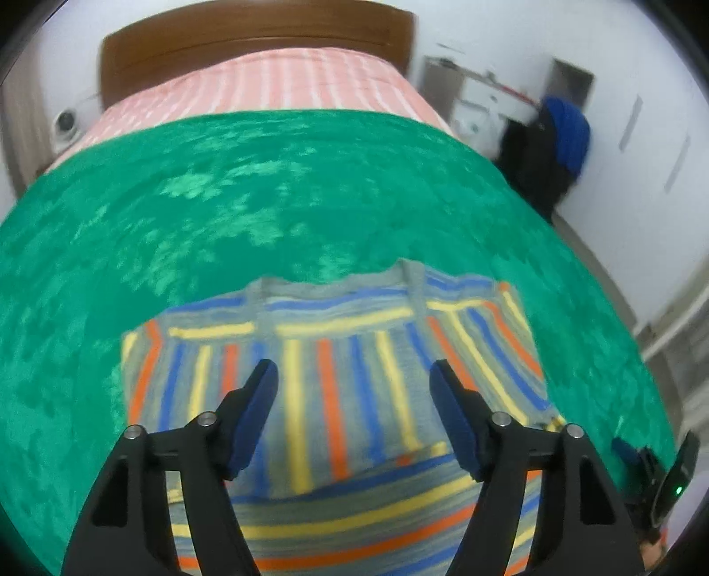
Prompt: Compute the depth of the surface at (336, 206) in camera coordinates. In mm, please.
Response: 362 millimeters.

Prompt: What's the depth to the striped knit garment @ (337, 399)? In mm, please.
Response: 199 millimeters.

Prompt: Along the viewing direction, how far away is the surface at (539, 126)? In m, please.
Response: 1.181 meters.

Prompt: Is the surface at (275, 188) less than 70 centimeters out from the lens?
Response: Yes.

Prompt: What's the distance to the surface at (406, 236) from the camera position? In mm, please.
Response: 339 millimeters.

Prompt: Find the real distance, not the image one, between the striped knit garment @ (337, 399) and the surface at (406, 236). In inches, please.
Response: 8.8 inches.

